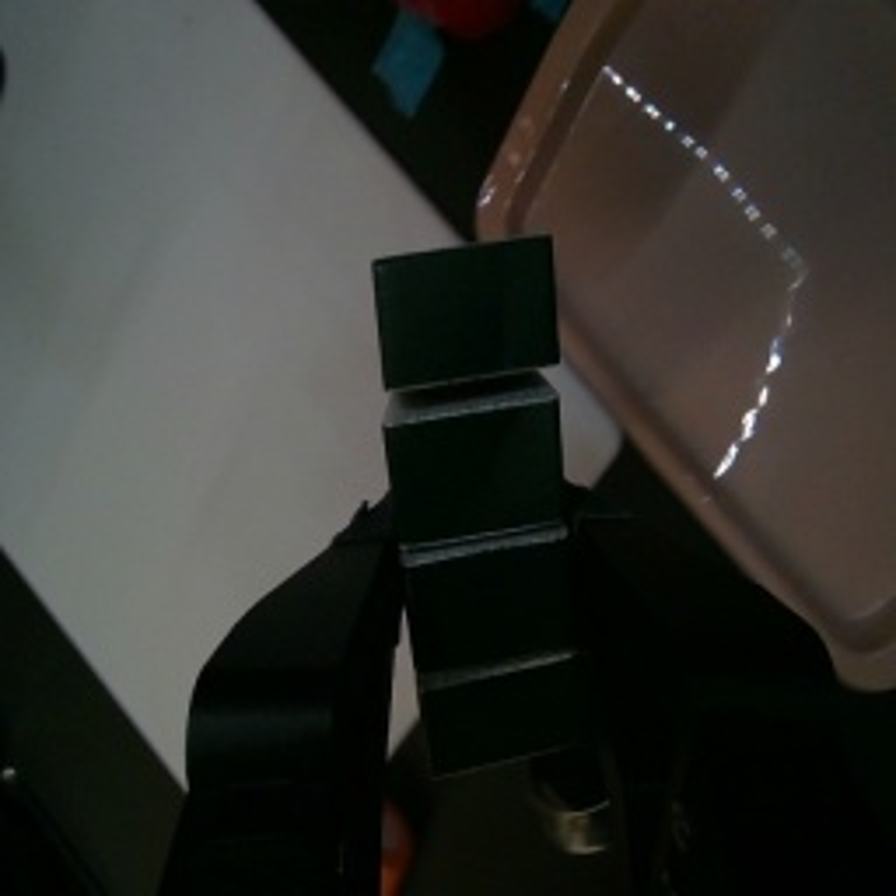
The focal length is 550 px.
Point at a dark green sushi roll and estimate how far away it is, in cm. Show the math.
Position in the image: (477, 351)
Endpoints: (379, 325), (556, 302)
Size in the image = sqrt((556 - 379)**2 + (325 - 302)**2) = 178 px
True size ~ 3.4 cm
Distance from the camera = focal length * true size / size in the image = 550 * 3.4 / 178 = 10.5 cm
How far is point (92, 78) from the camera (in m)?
0.290
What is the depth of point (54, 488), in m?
0.326
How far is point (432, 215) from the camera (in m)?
0.249
